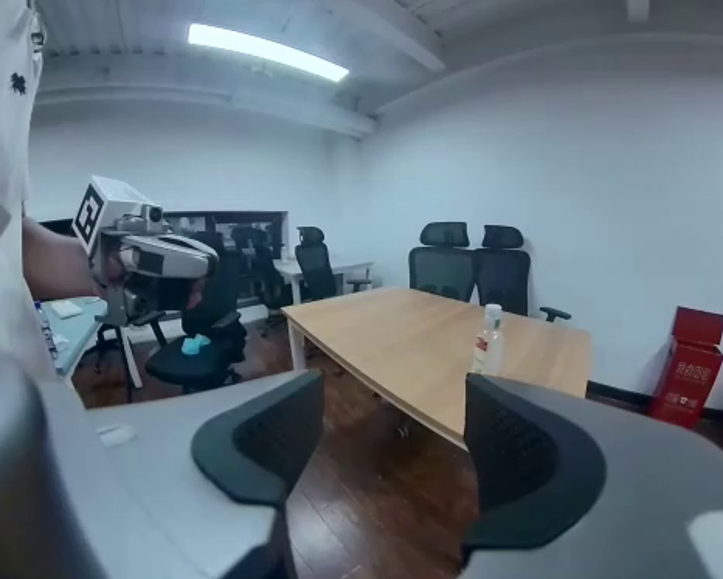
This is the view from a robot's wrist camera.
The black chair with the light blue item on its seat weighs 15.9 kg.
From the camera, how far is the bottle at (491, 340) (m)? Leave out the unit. 0.50
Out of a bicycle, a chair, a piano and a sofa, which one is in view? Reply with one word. Chair
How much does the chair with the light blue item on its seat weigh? 15.9 kg
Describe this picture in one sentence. A gripper with two dark fingers faces a room with a wooden-topped table, black office chairs and white walls, while a hand at the left holds another device with a black-and-white marker on it.
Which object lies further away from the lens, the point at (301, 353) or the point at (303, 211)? point at (303, 211)
